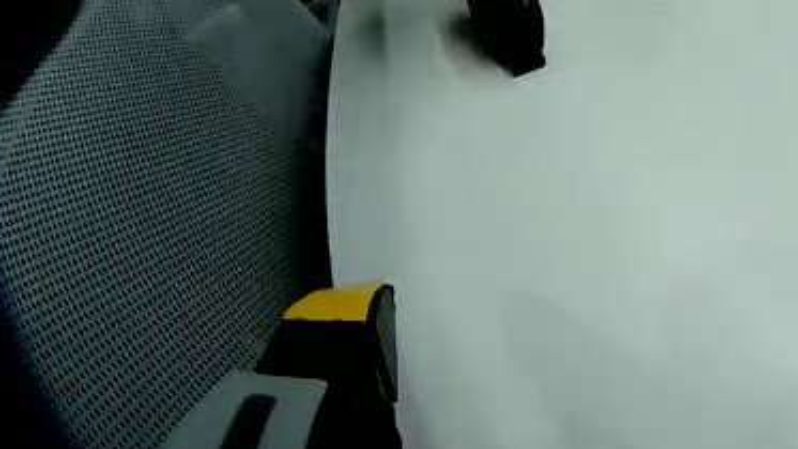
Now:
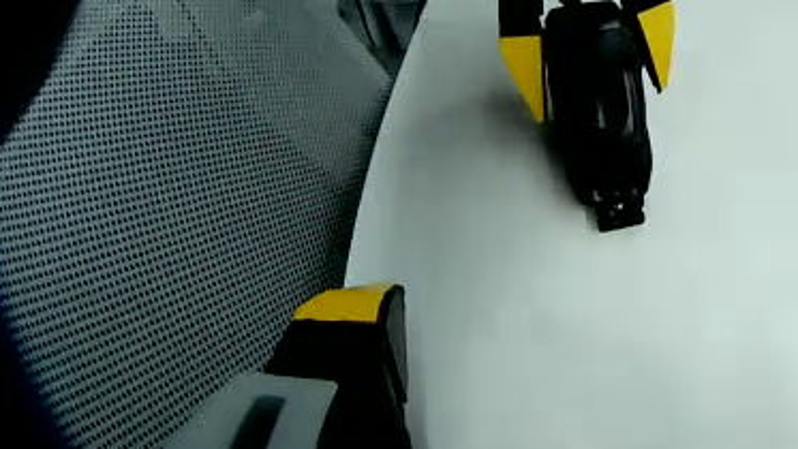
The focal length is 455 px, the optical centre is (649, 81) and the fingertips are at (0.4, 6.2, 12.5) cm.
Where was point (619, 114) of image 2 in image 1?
out of view
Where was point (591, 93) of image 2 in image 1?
out of view
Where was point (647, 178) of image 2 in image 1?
[542, 31]
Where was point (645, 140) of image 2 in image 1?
[536, 5]
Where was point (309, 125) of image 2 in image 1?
[270, 87]
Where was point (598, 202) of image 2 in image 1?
[510, 59]
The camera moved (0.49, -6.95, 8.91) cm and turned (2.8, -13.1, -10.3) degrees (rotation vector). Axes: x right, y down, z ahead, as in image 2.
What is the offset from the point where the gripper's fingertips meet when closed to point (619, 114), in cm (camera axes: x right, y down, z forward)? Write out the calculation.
Match in image 1: out of view, so can't triangulate
Depth ≈ 20.6 cm
Right of the camera = (x - centre x) × depth / focal length = (619 - 649) × 20.6 / 455 = -1.4 cm
Down from the camera = (y - centre y) × depth / focal length = (114 - 81) × 20.6 / 455 = 1.5 cm
From the fingertips = (right, down, depth) - fingertips = (-1.4, 1.5, 20.6) - (0.4, 6.2, 12.5) = (-1.8, -4.7, 8.1) cm
Between the fingers? no
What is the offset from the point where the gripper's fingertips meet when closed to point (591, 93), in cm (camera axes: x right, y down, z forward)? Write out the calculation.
Match in image 1: out of view, so can't triangulate
Depth ≈ 20.2 cm
Right of the camera = (x - centre x) × depth / focal length = (591 - 649) × 20.2 / 455 = -2.6 cm
Down from the camera = (y - centre y) × depth / focal length = (93 - 81) × 20.2 / 455 = 0.5 cm
From the fingertips = (right, down, depth) - fingertips = (-2.6, 0.5, 20.2) - (0.4, 6.2, 12.5) = (-3.0, -5.7, 7.7) cm
Between the fingers? no
